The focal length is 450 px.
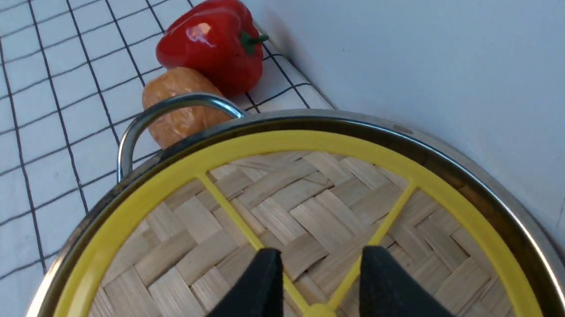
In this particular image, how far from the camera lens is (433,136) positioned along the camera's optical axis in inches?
10.54

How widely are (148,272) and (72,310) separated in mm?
39

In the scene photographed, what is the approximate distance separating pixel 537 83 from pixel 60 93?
43.1cm

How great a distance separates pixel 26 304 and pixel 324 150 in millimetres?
247

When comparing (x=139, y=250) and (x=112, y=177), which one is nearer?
(x=139, y=250)

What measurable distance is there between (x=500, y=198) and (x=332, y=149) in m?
0.096

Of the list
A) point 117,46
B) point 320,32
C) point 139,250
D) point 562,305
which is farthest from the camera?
point 117,46

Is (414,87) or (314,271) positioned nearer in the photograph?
(314,271)

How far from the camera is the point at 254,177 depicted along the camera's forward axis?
258 mm

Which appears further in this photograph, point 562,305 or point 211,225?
point 211,225

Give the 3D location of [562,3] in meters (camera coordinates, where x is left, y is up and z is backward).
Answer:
(-0.105, 0.058, -0.165)

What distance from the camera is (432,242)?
221 millimetres

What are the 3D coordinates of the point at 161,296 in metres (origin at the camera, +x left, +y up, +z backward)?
(0.059, -0.068, -0.223)

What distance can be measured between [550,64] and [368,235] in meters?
0.115

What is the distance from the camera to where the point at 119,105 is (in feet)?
1.442

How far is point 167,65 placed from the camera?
38.7 cm

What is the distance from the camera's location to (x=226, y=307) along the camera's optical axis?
3.38 inches

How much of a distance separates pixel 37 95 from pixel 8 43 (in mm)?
111

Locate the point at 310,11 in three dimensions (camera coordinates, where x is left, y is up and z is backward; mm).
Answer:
(-23, 116, -355)

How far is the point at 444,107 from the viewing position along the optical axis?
10.31 inches

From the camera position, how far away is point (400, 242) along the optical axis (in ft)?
0.737

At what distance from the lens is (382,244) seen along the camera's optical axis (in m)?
0.226

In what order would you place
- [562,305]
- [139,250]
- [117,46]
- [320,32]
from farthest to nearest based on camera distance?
[117,46] > [320,32] > [139,250] > [562,305]
